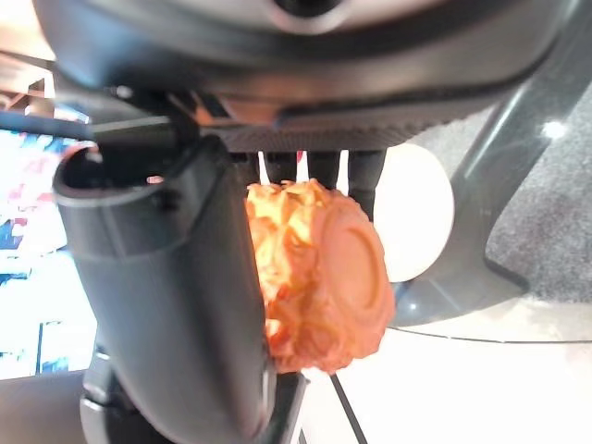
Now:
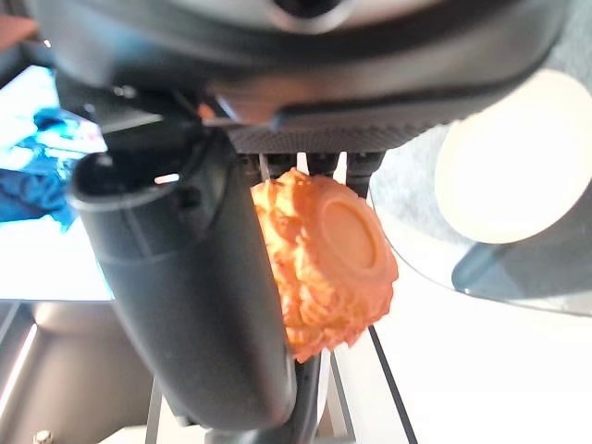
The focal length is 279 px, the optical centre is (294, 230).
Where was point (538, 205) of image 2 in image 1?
[422, 250]
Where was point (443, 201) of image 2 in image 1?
hidden
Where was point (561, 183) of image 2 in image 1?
[433, 231]
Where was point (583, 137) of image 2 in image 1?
[441, 195]
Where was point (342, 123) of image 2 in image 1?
on the gripper
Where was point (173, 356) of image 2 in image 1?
on the gripper
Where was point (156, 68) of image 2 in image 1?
on the gripper
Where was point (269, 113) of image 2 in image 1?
on the gripper
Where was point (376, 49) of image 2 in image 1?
on the gripper
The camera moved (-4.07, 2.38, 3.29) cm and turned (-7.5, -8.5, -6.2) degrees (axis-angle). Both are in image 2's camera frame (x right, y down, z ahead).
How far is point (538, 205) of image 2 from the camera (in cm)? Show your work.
In image 1: (422, 250)
Lens distortion: small
With the camera's turn undone = (422, 250) rotated by (7.5, 8.5, 6.2) degrees = (474, 231)
Parallax in x = 474 − 538 = -64 px
Pixels from centre = 474 − 294 = 180 px
Depth = (focal length × move right − pixels from centre × move ahead) / parallax = (279 × (-4.07) − 180 × 3.29) / (-64) = (-1135.53 − 592.2) / (-64) = -1727.73 / (-64) = 27.0 cm
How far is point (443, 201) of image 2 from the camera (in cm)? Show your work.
In image 1: hidden, so can't triangulate
Estimated depth ≈ 37.1 cm
